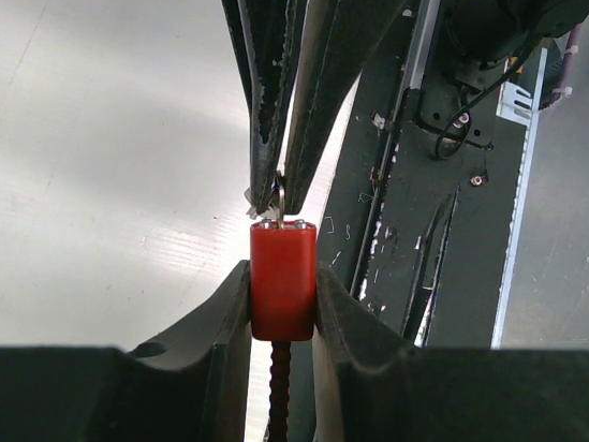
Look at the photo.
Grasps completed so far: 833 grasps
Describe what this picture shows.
A black gripper holds a red block with a thin metal piece at its top, close to the tips of two dark tapered prongs, with a pale surface and a scuffed dark panel behind.
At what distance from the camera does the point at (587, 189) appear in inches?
The distance between the lens and the point at (587, 189) is 15.1 inches.
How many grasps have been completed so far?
833 grasps
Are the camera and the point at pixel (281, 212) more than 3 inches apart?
Yes
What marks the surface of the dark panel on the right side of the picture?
The dark panel is marked with pale scratches and scuffs.
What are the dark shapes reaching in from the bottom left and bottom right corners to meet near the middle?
They are the two black fingers of the gripper.
